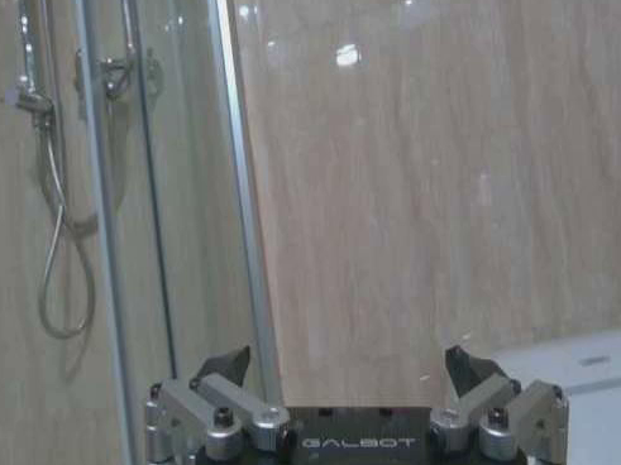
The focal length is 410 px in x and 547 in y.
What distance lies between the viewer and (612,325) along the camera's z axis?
0.819m

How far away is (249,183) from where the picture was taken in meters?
0.935

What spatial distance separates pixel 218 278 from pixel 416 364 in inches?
17.03

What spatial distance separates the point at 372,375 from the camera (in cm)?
87.7

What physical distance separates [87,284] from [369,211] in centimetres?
70.8

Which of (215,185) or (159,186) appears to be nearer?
(159,186)

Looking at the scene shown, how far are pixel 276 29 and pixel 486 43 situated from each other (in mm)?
481

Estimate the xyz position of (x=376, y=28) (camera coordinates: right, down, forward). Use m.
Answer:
(0.148, -0.350, 0.933)

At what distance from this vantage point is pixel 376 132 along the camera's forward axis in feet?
3.013

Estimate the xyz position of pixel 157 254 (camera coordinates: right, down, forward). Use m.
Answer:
(-0.204, 0.022, 0.556)

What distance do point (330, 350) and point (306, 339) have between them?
56mm

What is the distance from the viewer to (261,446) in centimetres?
12.3

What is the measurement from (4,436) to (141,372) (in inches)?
34.60

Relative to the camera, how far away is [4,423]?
108.7cm

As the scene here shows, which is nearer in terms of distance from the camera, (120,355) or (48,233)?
(120,355)

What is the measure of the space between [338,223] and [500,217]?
13.84 inches

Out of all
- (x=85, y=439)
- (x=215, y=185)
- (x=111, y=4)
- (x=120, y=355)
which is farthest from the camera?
(x=85, y=439)

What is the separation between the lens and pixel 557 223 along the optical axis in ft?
2.790

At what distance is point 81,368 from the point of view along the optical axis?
3.414 ft

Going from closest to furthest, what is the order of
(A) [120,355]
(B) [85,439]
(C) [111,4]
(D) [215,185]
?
(A) [120,355] → (C) [111,4] → (D) [215,185] → (B) [85,439]

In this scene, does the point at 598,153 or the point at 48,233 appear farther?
the point at 48,233

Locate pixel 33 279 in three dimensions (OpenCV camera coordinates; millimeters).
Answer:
(-708, 91, 1082)

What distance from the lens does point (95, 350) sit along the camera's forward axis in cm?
103.6
